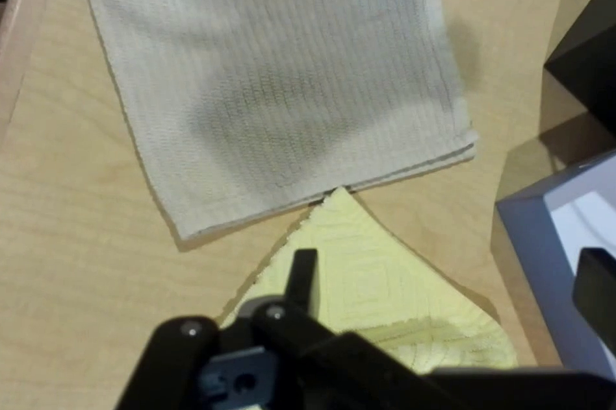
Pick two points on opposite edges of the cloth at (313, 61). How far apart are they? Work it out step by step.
Physical size: about 21.8 cm
Opposite edges: (126, 115), (443, 25)
Size in pixels = sqrt((443 - 126)^2 + (115 - 25)^2) = 330 px
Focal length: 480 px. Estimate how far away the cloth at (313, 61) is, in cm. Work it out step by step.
Distance = focal length * physical size / size in pixels = 480 * 21.8 / 330 = 31.7 cm
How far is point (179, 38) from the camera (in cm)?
28.8
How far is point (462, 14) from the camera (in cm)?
34.7
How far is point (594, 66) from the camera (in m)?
0.336
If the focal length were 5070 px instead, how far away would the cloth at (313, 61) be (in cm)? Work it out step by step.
Distance = focal length * physical size / size in pixels = 5070 * 21.8 / 330 = 334.9 cm
